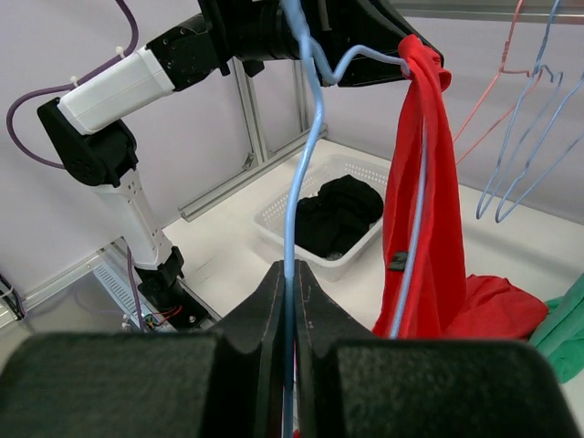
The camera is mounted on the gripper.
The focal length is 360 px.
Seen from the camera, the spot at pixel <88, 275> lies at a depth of 35 inches.
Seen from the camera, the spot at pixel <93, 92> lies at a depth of 17 inches.
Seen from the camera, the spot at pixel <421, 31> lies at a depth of 34 inches.
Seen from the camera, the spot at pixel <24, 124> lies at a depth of 27 inches.
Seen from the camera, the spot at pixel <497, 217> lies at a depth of 34 inches.
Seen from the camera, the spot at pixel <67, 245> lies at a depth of 34 inches.
